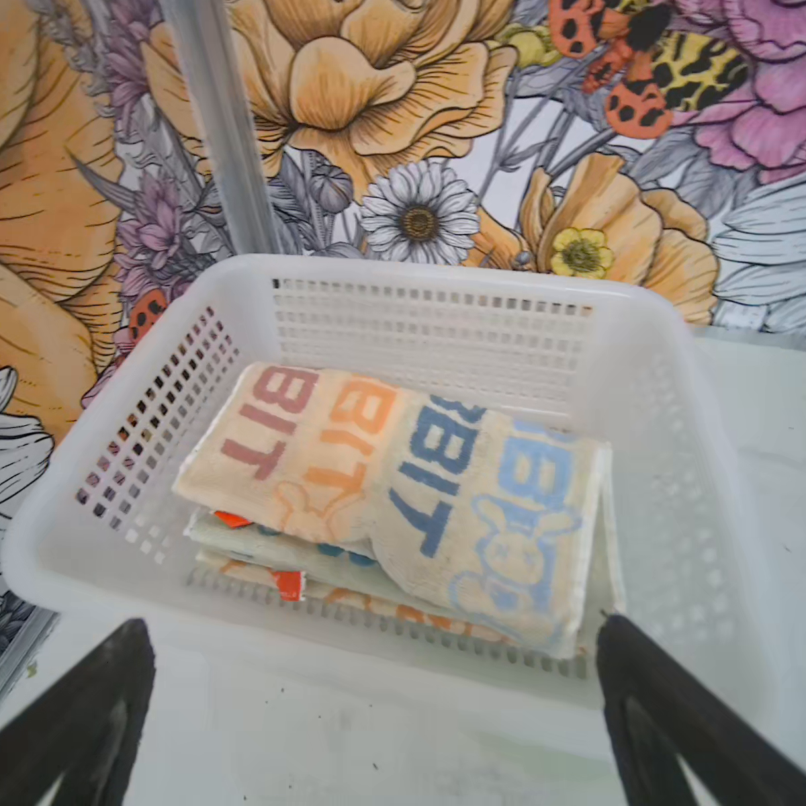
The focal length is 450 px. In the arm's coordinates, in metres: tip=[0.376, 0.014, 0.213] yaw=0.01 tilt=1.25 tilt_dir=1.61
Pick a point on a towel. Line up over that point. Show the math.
Towel: pixel (346, 460)
Where the gripper would land: (398, 780)
Error right in the image ≈ -0.027 m
Error up in the image ≈ 0.146 m
Image right, in the arm's axes = (cos(yaw), sin(yaw)) = (cos(0.01), sin(0.01)) = (1.000, 0.010)
Image up, in the arm's axes = (-sin(yaw), cos(yaw)) = (-0.010, 1.000)
Move = error right * image right + error up * image up = -0.027 * (1.000, 0.010) + 0.146 * (-0.010, 1.000) = (-0.028, 0.146) m
Goal = tip + move = (0.376, 0.014) + (-0.028, 0.146) = (0.348, 0.160) m
Length of the move = sqrt((-0.028)^2 + 0.146^2) = 0.149 m
Lined up before moving (within 0.02 m)? 0.149 >= 0.02, so no
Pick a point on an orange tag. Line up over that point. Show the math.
Orange tag: pixel (288, 577)
Where the gripper would land: (398, 780)
Error right in the image ≈ -0.062 m
Error up in the image ≈ 0.087 m
Image right, in the arm's axes = (cos(yaw), sin(yaw)) = (cos(0.01), sin(0.01)) = (1.000, 0.010)
Image up, in the arm's axes = (-sin(yaw), cos(yaw)) = (-0.010, 1.000)
Move = error right * image right + error up * image up = -0.062 * (1.000, 0.010) + 0.087 * (-0.010, 1.000) = (-0.063, 0.086) m
Goal = tip + move = (0.376, 0.014) + (-0.063, 0.086) = (0.313, 0.100) m
Length of the move = sqrt((-0.063)^2 + 0.086^2) = 0.107 m
Lined up before moving (within 0.02 m)? 0.107 >= 0.02, so no
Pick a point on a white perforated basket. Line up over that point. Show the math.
White perforated basket: pixel (575, 354)
Where the gripper would land: (398, 780)
Error right in the image ≈ 0.145 m
Error up in the image ≈ 0.228 m
Image right, in the arm's axes = (cos(yaw), sin(yaw)) = (cos(0.01), sin(0.01)) = (1.000, 0.010)
Image up, in the arm's axes = (-sin(yaw), cos(yaw)) = (-0.010, 1.000)
Move = error right * image right + error up * image up = 0.145 * (1.000, 0.010) + 0.228 * (-0.010, 1.000) = (0.143, 0.229) m
Goal = tip + move = (0.376, 0.014) + (0.143, 0.229) = (0.519, 0.243) m
Length of the move = sqrt(0.143^2 + 0.229^2) = 0.270 m
Lined up before moving (within 0.02 m)? 0.270 >= 0.02, so no
